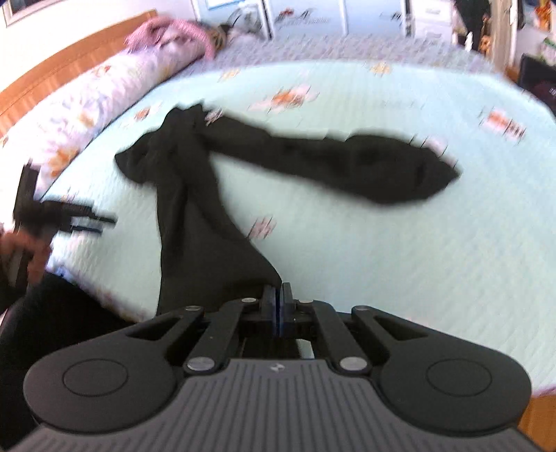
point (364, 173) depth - 30 centimetres.
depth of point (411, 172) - 30 centimetres.
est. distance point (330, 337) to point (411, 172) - 30 centimetres.
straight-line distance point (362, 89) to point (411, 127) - 22 centimetres.
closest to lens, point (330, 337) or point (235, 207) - Point (330, 337).
